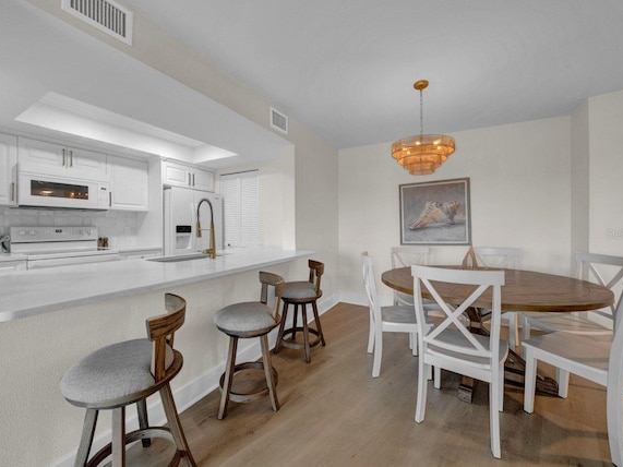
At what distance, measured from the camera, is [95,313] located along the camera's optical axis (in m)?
1.36

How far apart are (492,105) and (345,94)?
63.1 inches

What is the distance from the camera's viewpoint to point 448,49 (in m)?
1.94

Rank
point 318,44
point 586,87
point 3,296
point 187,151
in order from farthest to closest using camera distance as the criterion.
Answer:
point 187,151 → point 586,87 → point 318,44 → point 3,296

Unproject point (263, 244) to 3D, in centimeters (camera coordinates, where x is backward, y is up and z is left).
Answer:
(-393, -17, 72)

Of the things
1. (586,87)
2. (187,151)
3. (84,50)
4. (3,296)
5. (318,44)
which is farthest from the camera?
(187,151)

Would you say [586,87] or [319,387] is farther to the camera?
[586,87]

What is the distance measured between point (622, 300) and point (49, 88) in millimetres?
3706

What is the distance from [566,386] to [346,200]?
321 centimetres

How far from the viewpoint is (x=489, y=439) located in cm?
154

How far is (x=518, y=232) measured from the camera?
3344 millimetres

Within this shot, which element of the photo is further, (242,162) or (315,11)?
(242,162)

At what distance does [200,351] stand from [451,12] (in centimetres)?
276

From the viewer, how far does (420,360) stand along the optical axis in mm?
1666

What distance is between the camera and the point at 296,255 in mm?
2636

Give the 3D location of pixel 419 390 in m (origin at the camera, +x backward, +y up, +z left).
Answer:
(-1.68, -0.98, -0.67)

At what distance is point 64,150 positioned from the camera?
3.02m

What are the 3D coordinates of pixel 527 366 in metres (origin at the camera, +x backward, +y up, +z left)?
(-1.73, -0.85, -1.38)

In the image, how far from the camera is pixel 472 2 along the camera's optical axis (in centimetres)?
154

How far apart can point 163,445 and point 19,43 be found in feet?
7.68

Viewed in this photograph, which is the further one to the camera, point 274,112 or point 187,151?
point 187,151

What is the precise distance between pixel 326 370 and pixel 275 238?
2.01 metres

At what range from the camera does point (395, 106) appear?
286 cm
